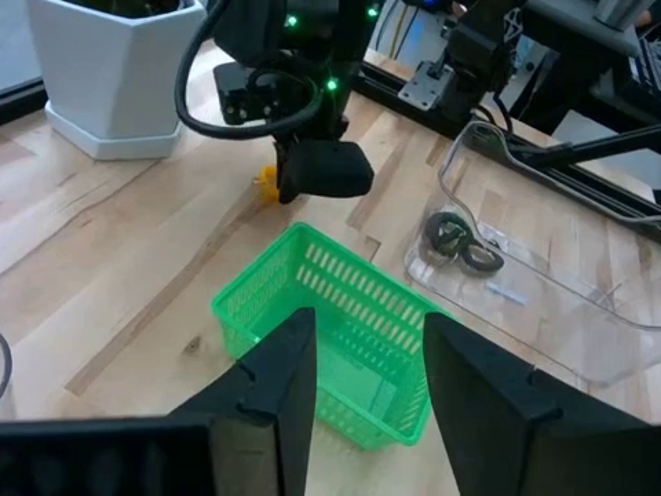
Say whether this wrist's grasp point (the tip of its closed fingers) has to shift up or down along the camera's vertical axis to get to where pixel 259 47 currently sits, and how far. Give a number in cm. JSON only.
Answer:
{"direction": "up", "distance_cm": 14.6}

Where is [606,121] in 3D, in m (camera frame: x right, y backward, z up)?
(0.532, -0.846, 0.243)

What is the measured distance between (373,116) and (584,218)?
0.324 meters

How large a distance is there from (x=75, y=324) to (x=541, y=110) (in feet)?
2.995

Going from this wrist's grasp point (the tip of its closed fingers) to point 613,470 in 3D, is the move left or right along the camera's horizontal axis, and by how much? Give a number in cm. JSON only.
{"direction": "right", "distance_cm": 1.8}

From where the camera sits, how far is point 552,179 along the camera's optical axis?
636 mm

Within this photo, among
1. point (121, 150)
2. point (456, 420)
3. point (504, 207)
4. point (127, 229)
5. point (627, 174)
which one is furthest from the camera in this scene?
point (627, 174)

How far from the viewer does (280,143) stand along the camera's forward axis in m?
0.405

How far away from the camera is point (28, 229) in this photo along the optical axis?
1.137ft

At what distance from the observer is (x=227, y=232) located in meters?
0.404

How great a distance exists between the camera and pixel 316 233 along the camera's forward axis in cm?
35.2

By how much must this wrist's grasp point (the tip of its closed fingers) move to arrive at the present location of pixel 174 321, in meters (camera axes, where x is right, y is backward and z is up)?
(-0.127, -0.220, -0.034)

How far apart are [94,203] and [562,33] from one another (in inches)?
32.64

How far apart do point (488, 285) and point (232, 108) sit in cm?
28.7

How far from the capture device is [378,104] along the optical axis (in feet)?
2.163

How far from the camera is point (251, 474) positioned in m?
0.049

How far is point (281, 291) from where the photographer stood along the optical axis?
0.370m

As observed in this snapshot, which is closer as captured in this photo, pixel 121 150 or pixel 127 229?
pixel 127 229

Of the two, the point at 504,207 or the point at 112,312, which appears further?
the point at 504,207

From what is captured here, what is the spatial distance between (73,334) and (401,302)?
0.767 feet

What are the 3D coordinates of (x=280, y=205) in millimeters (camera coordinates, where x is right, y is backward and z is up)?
(-50, -447, 42)

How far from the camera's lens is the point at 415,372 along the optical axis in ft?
1.103

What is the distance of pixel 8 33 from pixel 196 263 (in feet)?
7.729

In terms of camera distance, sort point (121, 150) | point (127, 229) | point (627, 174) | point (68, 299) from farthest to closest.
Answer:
point (627, 174), point (121, 150), point (127, 229), point (68, 299)

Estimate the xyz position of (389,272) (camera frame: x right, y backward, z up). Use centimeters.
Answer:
(5.6, -42.9, -2.3)

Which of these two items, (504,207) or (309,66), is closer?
(309,66)

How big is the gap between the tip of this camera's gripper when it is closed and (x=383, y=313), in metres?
0.252
